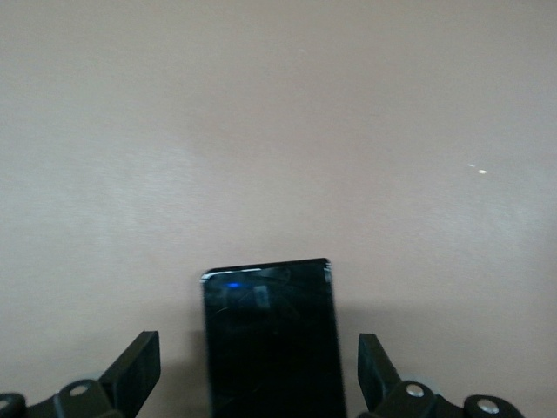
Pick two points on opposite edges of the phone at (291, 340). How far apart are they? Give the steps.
Physical size ≈ 6.6 cm
Endpoints: (208, 347), (337, 337)
Apparent size = √((337 − 208)² + (347 − 337)²) = 129 px
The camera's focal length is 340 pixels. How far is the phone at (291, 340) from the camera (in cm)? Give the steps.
Distance = focal length × physical size ÷ apparent size = 340 × 6.6 ÷ 129 = 17.4 cm
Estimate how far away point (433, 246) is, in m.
0.211
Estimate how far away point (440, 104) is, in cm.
22.6
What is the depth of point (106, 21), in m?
0.204
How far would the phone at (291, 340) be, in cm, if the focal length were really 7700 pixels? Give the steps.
Distance = focal length × physical size ÷ apparent size = 7700 × 6.6 ÷ 129 = 394.0 cm
